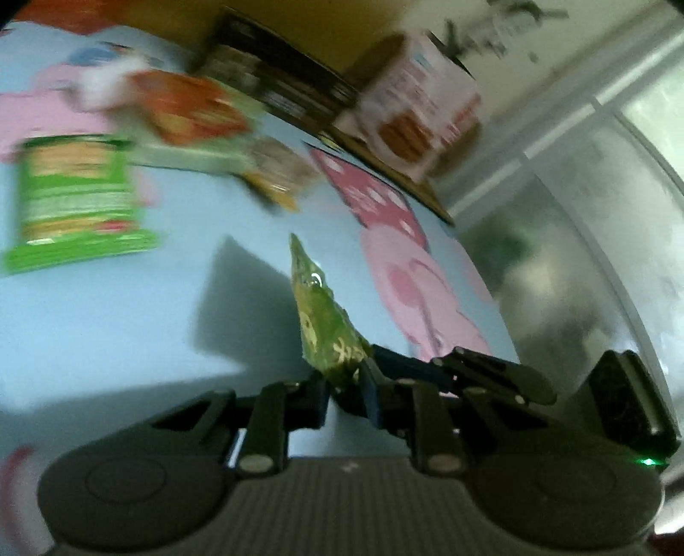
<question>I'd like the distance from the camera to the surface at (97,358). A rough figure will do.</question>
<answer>3 inches.</answer>
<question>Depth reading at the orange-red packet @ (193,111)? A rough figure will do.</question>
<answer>6 inches.</answer>
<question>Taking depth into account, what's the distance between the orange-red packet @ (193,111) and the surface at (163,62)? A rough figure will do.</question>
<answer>7 inches.</answer>
